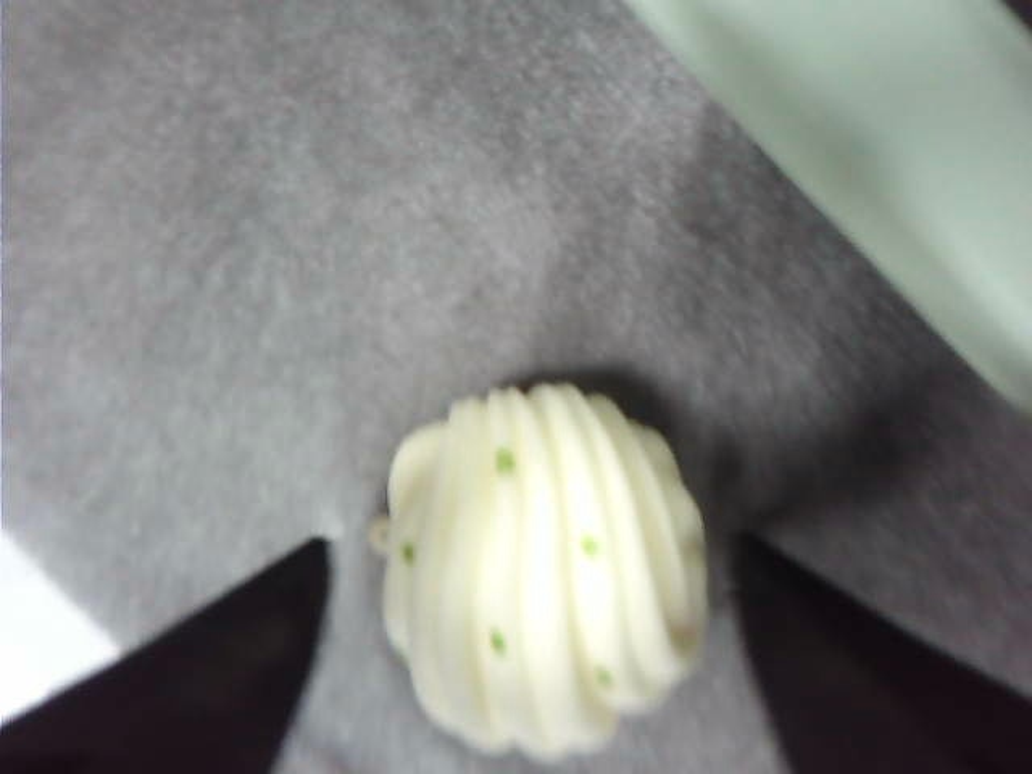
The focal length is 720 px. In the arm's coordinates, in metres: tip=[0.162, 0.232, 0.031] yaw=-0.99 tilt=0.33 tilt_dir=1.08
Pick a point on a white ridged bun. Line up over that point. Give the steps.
White ridged bun: at (540, 565)
Where the gripper would land: (534, 559)
Error right in the picture ≈ 0.003 m
Error up in the picture ≈ 0.005 m
Picture right, in the arm's axes = (cos(yaw), sin(yaw)) = (cos(-0.99), sin(-0.99)) = (0.549, -0.836)
Picture up, in the arm's axes = (-sin(yaw), cos(yaw)) = (0.836, 0.549)
Move = error right * picture right + error up * picture up = 0.003 * (0.549, -0.836) + 0.005 * (0.836, 0.549) = (0.006, 0.000) m
New position = tip + move = (0.162, 0.232) + (0.006, 0.000) = (0.168, 0.232) m
Distance to move = sqrt(0.006^2 + 0.000^2) = 0.006 m
Lined up already (within 0.02 m)? 0.006 < 0.02, so yes
